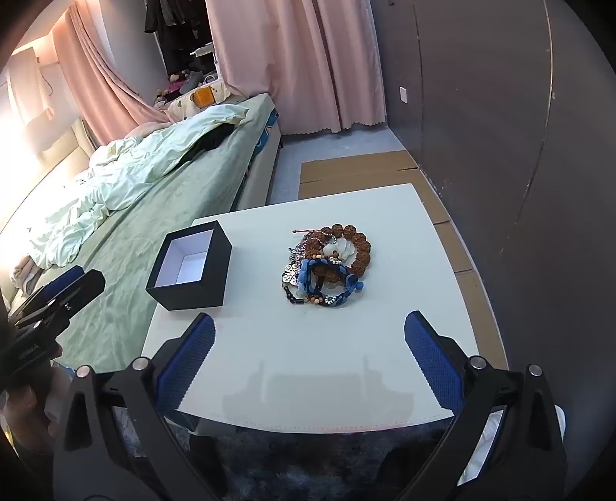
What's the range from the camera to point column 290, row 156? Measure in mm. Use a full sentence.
Relative to the camera, point column 290, row 156 sits at a depth of 1586 millimeters.
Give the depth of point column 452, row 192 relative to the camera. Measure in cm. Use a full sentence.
The range from the camera to point column 452, row 192 is 85.0 centimeters.
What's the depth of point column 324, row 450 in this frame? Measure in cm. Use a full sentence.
Seen from the camera, point column 324, row 450 lies at a depth of 45.4 centimeters.
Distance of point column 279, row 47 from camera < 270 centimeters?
Yes
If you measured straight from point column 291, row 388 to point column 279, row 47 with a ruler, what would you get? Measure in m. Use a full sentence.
In the real scene, point column 291, row 388 and point column 279, row 47 are separated by 1.743 meters, point to point.
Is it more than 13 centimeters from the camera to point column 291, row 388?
Yes
